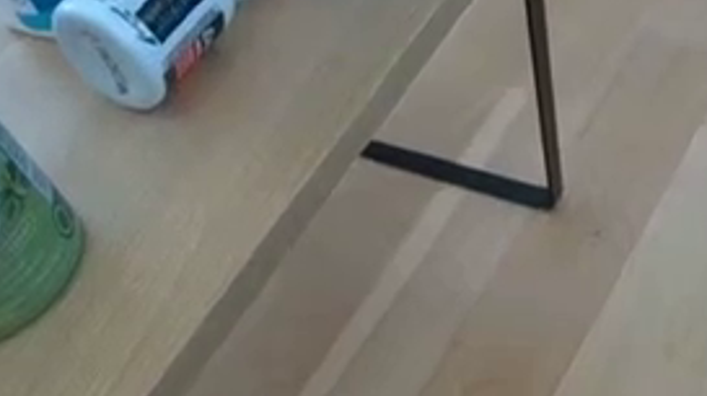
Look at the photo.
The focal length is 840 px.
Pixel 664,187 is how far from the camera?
15 inches.
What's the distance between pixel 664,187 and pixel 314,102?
8 inches.
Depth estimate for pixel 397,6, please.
10 inches.
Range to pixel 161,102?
10 inches.
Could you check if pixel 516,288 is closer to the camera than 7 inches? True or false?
False.
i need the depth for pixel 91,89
10 inches.
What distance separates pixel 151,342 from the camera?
8 inches.
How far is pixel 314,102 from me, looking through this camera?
9 inches.
